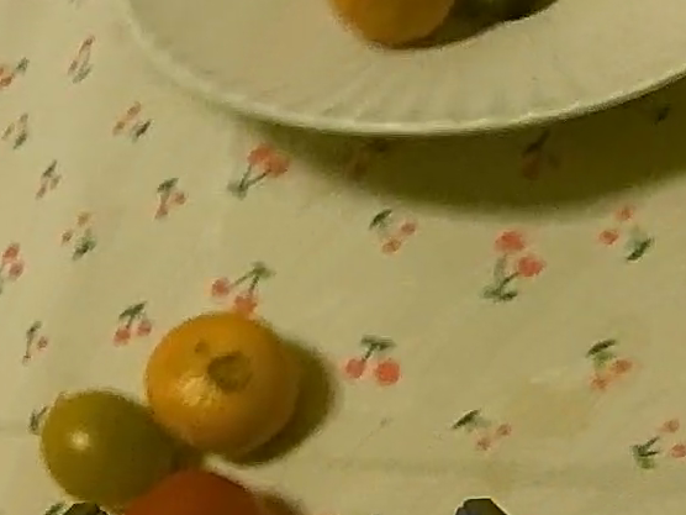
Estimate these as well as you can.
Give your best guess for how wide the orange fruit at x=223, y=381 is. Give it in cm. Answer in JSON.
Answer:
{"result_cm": 3.5}
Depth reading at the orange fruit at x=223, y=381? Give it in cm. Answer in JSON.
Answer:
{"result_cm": 20.8}
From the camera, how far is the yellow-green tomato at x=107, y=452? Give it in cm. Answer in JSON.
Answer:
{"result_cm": 21.3}
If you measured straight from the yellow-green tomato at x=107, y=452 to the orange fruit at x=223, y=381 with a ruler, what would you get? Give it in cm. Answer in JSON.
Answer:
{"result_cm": 3.3}
